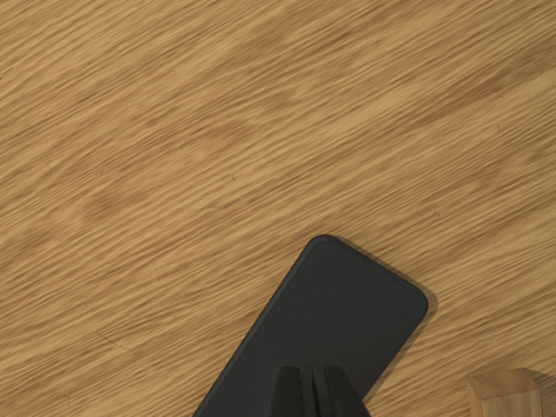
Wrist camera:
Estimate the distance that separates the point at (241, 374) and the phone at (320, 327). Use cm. My estimate is 4.7 cm.
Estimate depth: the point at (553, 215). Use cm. Looks like 24.1 cm.
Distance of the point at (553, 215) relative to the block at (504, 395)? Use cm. Looks like 9.2 cm.
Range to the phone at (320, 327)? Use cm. 24.3 cm, roughly.
